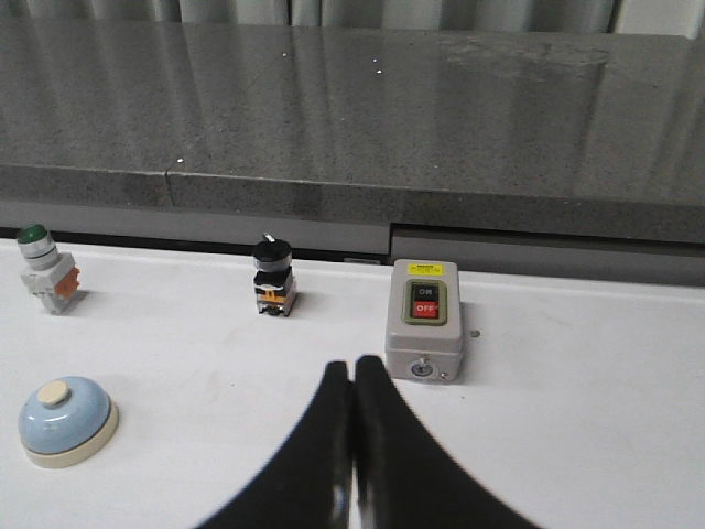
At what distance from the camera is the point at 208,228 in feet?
1.909

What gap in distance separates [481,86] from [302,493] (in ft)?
2.475

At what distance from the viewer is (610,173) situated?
0.527 m

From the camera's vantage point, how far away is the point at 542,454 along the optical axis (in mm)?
382

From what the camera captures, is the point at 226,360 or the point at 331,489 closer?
the point at 331,489

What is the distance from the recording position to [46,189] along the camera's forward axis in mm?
561

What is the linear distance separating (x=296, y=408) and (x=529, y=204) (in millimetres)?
273

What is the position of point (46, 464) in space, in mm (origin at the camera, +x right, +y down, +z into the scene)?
(-206, 145, 374)

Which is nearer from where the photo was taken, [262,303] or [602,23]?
[262,303]

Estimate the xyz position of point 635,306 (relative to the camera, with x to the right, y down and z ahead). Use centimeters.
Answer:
(26.7, 5.1, 51.0)

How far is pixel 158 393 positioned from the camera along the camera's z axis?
1.414 ft

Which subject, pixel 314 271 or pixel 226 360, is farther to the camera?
pixel 314 271

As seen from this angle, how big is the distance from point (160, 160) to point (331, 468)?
0.536m

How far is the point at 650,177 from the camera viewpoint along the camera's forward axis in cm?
52.0

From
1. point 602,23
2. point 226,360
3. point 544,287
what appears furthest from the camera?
point 602,23

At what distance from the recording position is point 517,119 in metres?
0.649

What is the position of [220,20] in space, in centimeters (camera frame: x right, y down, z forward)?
(-25.7, -46.3, 109.4)

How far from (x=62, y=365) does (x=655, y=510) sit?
1.488 ft

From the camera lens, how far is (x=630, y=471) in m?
0.371

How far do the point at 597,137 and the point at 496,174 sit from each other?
0.159 metres

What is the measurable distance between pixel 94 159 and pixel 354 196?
272 millimetres

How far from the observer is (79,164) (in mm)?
549

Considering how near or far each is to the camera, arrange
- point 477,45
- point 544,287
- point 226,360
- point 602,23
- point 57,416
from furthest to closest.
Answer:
point 602,23
point 477,45
point 544,287
point 226,360
point 57,416
